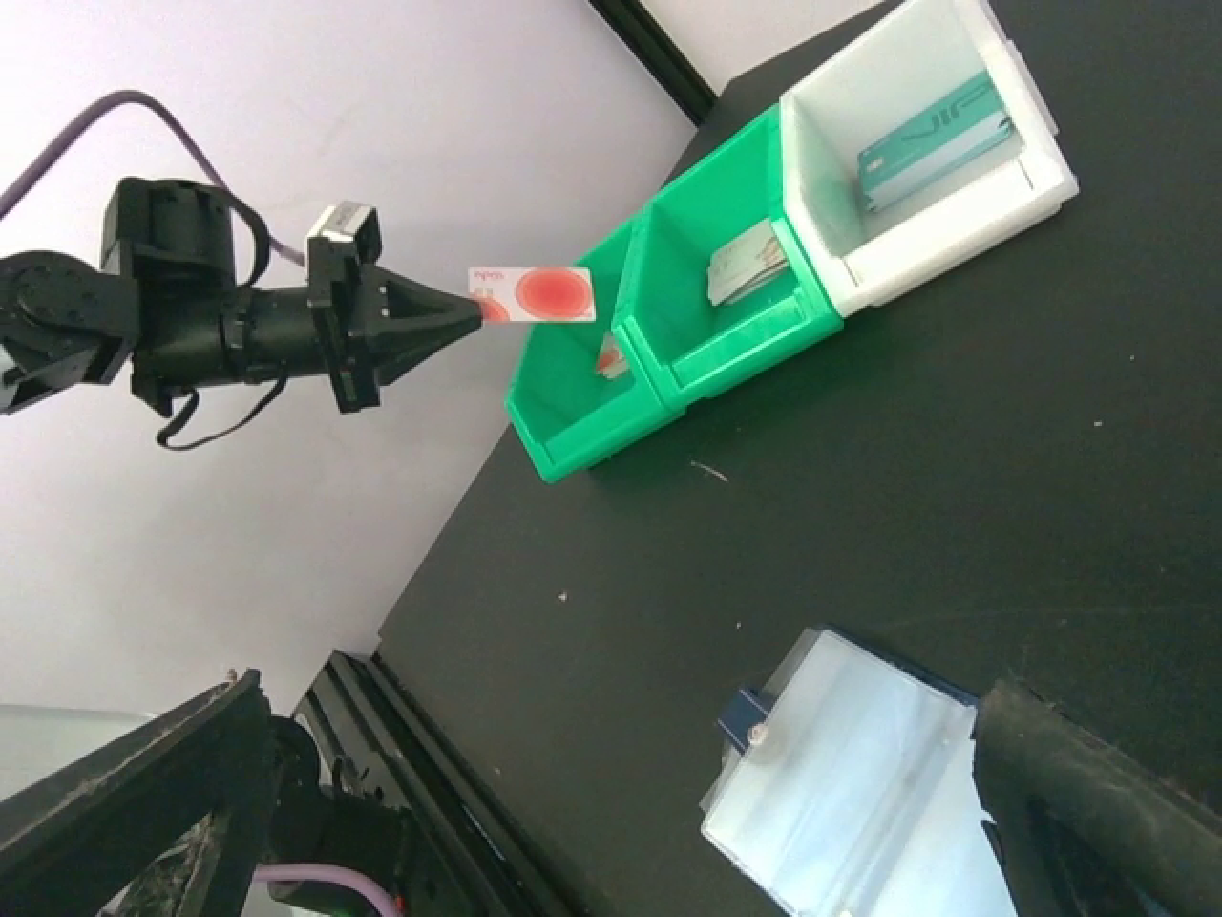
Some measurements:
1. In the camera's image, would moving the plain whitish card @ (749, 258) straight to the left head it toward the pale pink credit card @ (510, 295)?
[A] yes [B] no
[A]
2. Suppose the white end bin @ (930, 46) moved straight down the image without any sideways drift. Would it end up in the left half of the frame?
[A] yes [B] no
[B]
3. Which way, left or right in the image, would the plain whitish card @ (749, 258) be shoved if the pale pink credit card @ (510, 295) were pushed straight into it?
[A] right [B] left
[A]
